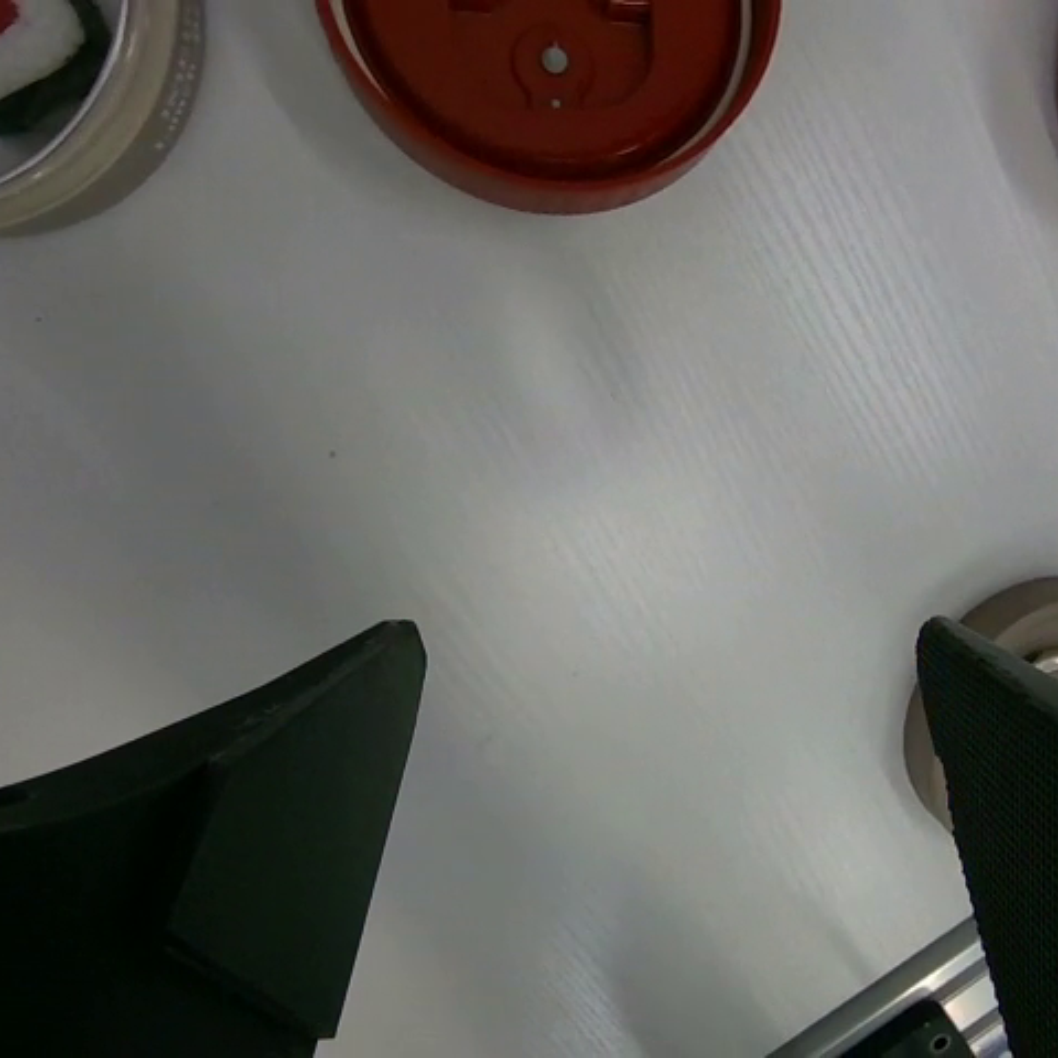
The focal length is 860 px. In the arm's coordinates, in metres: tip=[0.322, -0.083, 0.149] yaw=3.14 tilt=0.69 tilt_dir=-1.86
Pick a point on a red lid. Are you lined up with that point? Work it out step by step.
Red lid: at (545, 104)
Where the gripper would land if it went straight down: (573, 504)
Error right in the picture: about -0.007 m
Error up in the picture: about 0.110 m
Picture right, in the arm's axes = (cos(yaw), sin(yaw)) = (cos(3.14), sin(3.14)) = (-1.000, 0.002)
Picture up, in the arm's axes = (-sin(yaw), cos(yaw)) = (-0.002, -1.000)
Move = error right * picture right + error up * picture up = -0.007 * (-1.000, 0.002) + 0.110 * (-0.002, -1.000) = (0.007, -0.110) m
Goal = tip + move = (0.322, -0.083) + (0.007, -0.110) = (0.329, -0.193) m
Length of the move = sqrt(0.007^2 + (-0.110)^2) = 0.110 m
Lined up (within 0.02 m)? 0.110 >= 0.02, so no
